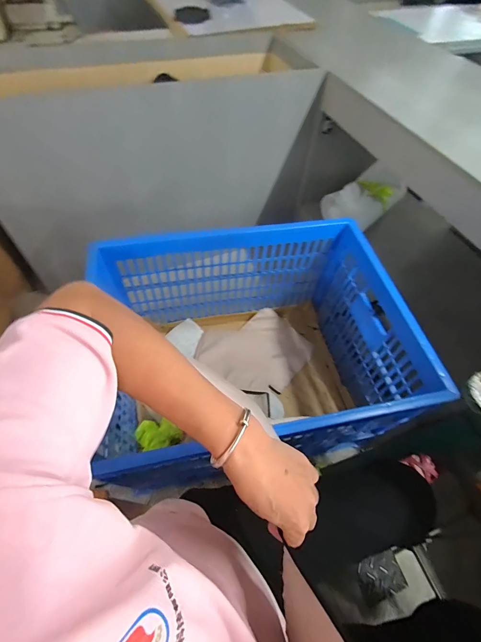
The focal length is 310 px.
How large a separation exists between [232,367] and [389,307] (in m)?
0.589

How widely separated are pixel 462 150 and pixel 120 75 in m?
1.609

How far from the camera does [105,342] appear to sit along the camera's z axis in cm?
27.2

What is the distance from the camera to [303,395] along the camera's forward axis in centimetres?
115.3

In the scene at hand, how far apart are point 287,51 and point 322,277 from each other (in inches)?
38.16

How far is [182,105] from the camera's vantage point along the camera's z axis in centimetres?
109.1

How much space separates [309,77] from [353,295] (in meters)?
0.756

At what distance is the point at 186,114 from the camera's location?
1.113 m

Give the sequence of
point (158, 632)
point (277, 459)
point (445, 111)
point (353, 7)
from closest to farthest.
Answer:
point (158, 632)
point (277, 459)
point (445, 111)
point (353, 7)

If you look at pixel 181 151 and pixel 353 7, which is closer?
pixel 181 151

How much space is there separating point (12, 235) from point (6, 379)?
47.65 inches

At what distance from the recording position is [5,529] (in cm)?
14.0

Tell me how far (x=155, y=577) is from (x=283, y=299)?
1113 mm

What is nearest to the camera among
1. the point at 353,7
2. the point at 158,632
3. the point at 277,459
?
the point at 158,632

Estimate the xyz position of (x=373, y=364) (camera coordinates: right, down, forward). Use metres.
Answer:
(0.414, 0.136, 0.964)

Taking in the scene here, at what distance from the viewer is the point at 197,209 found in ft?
4.360

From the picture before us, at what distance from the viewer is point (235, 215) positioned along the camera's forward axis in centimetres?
140.4

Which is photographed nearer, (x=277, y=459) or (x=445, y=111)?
(x=277, y=459)

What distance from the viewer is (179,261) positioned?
3.257ft

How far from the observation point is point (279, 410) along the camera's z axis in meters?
1.102

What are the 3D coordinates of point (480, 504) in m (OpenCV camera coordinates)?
(0.674, 0.514, 0.870)

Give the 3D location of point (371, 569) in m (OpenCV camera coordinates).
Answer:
(0.326, 0.620, 0.774)
